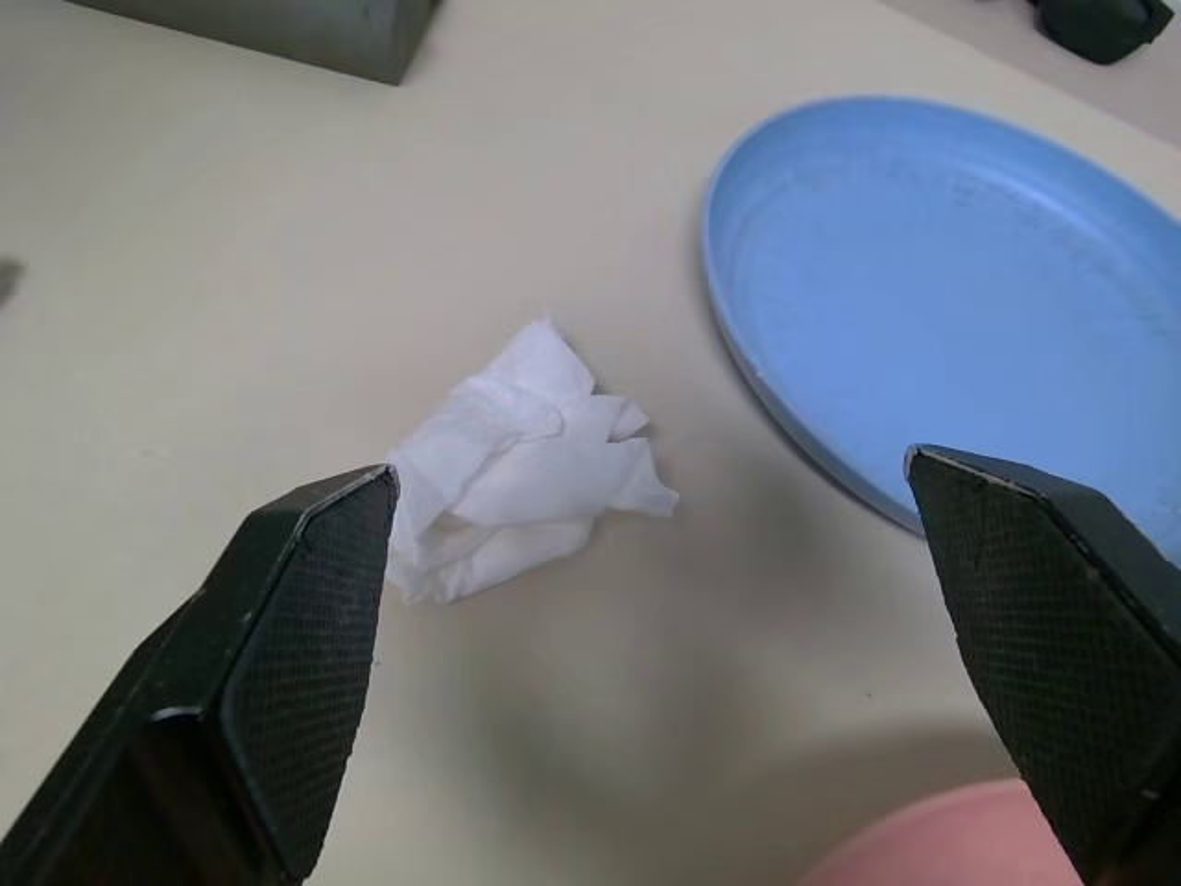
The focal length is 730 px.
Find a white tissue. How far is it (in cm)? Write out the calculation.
Pixel: (510, 471)
Opposite edges: (470, 379), (543, 562)
Apparent span = sqrt((543 - 470)^2 + (562 - 379)^2) = 197 px
Physical span: about 5.0 cm
Distance = focal length * physical span / apparent span = 730 * 5.0 / 197 = 18.5 cm
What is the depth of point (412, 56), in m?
0.27
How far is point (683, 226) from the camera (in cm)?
24.8
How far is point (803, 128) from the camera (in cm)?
26.6
